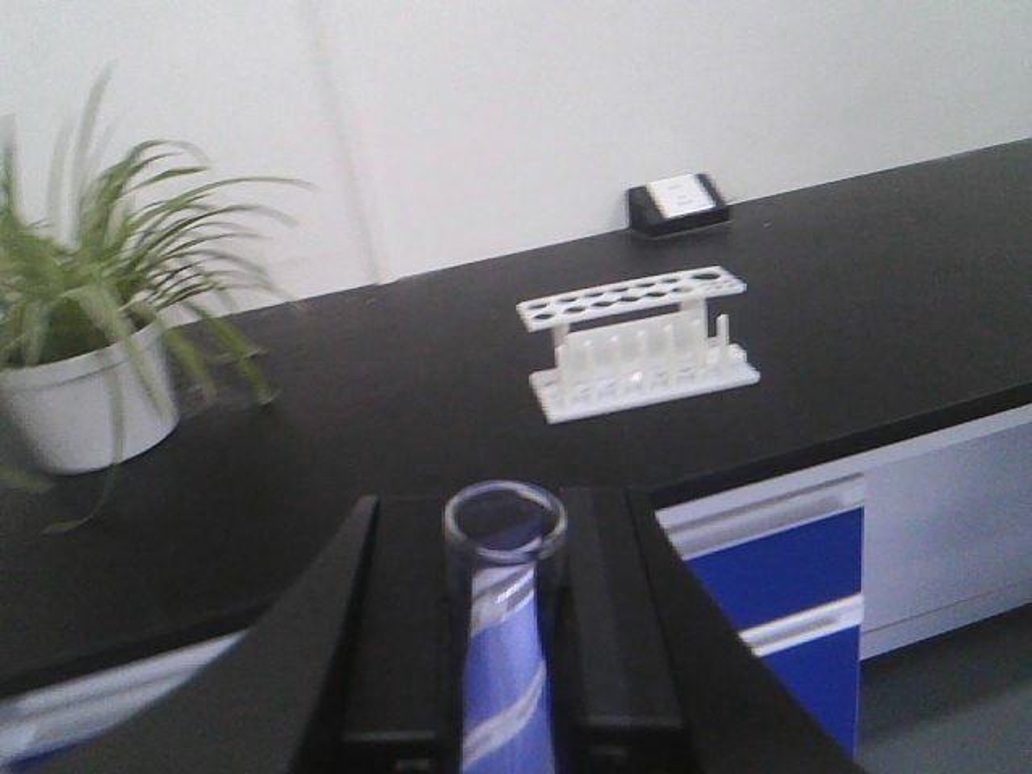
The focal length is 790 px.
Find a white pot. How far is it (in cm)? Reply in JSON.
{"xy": [84, 411], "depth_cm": 79.9}
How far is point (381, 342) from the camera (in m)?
1.05
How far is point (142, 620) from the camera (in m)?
0.60
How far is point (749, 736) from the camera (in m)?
0.07
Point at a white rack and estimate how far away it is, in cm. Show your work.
Location: (632, 363)
Opposite edges: (628, 283), (650, 404)
Size in pixels = √((650 - 628)² + (404 - 283)²) = 123 px
Real size ≈ 13.0 cm
Distance from the camera = focal length · real size / size in pixels = 790 · 13.0 / 123 = 83.5 cm
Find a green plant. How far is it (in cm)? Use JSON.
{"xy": [120, 253], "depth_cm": 82.8}
